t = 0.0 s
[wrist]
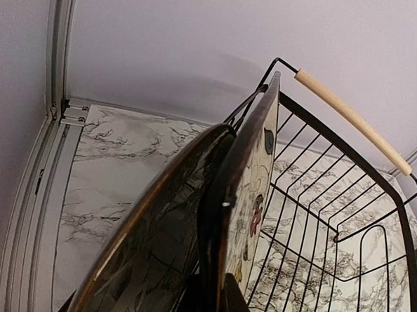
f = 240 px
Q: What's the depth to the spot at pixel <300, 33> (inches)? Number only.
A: 13.7
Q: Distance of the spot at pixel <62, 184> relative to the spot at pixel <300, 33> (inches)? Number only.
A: 17.2
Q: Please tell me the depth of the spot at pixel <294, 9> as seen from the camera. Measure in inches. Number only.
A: 12.4
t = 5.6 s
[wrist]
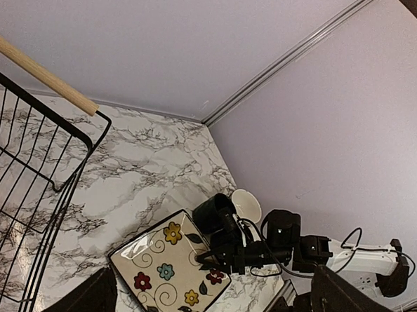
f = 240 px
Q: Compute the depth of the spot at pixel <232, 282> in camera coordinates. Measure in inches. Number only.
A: 22.8
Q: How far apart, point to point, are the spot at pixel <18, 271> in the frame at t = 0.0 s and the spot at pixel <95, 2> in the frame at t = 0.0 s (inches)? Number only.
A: 14.5
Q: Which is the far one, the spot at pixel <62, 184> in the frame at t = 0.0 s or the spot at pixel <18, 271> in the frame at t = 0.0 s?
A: spot at pixel <62, 184> in the frame at t = 0.0 s
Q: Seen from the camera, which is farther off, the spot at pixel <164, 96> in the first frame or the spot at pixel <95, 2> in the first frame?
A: spot at pixel <164, 96> in the first frame
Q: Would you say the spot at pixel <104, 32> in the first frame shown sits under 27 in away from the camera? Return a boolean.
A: True
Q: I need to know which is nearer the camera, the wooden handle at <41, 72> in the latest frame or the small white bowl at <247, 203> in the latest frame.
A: wooden handle
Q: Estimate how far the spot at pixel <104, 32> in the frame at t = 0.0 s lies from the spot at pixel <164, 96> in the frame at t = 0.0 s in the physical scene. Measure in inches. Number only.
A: 6.3
